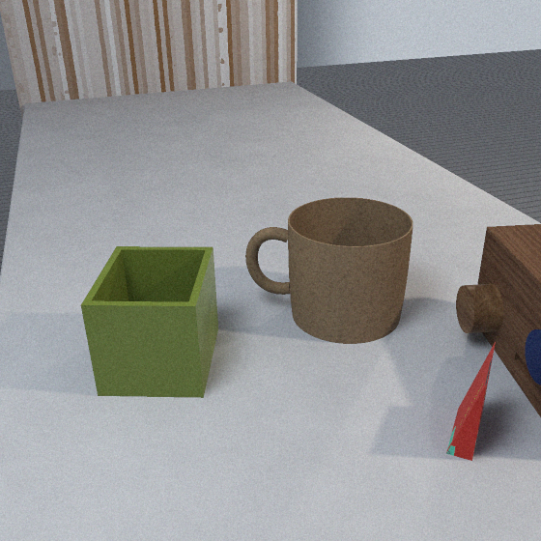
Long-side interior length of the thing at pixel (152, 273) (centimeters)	7.5
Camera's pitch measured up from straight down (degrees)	62
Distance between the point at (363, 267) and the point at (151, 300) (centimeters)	16.6
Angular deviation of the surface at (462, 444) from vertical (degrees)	0
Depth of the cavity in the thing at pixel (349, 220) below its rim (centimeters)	7.9
